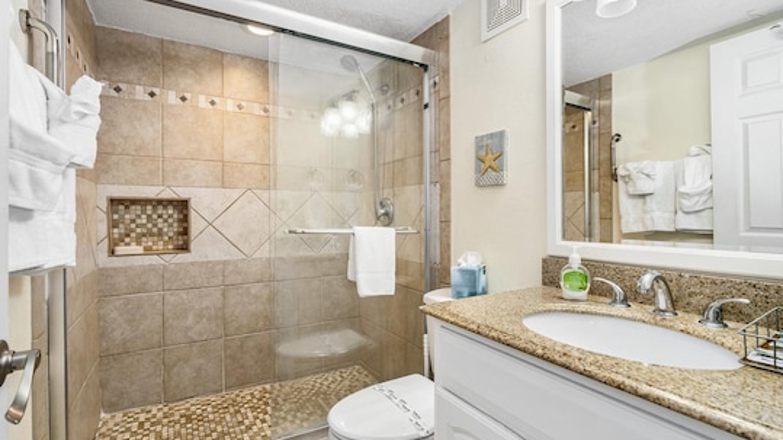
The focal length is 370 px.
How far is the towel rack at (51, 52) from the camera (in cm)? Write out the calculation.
Opposite edges: (19, 9), (61, 85)
True size ~ 25.8 cm
Size in pixels = sqrt((61 - 19)**2 + (85 - 9)**2) = 87 px
Depth = focal length * true size / size in pixels = 370 * 25.8 / 87 = 109.7 cm
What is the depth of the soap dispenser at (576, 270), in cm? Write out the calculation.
Opposite edges: (575, 247), (574, 300)
True size ~ 16.1 cm
Size in pixels = sqrt((575 - 574)**2 + (300 - 247)**2) = 53 px
Depth = focal length * true size / size in pixels = 370 * 16.1 / 53 = 112.4 cm
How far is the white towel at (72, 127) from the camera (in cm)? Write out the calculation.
Opposite edges: (82, 75), (90, 168)
True size ~ 23.5 cm
Size in pixels = sqrt((90 - 82)**2 + (168 - 75)**2) = 93 px
Depth = focal length * true size / size in pixels = 370 * 23.5 / 93 = 93.5 cm
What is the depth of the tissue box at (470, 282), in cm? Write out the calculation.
Opposite edges: (450, 282), (486, 282)
True size ~ 14.6 cm
Size in pixels = 486 - 450 = 36 px
Depth = focal length * true size / size in pixels = 370 * 14.6 / 36 = 150.1 cm
